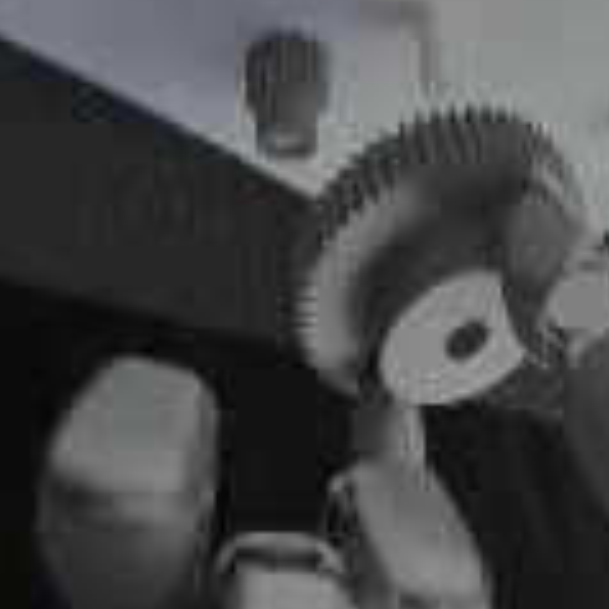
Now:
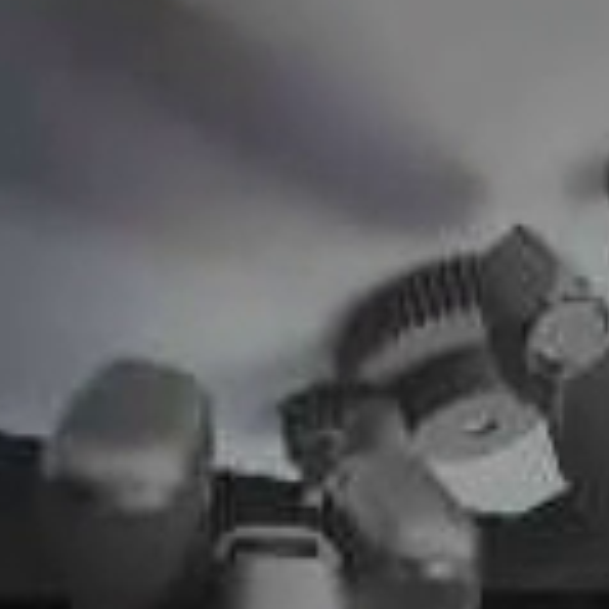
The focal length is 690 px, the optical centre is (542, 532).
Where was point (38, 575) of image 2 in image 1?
out of view
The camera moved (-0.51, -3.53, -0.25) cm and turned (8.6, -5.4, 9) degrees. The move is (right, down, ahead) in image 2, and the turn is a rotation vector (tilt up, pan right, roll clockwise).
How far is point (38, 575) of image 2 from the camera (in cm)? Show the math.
Match in image 1: out of view, so can't triangulate
Depth by eye ≈ 21.6 cm
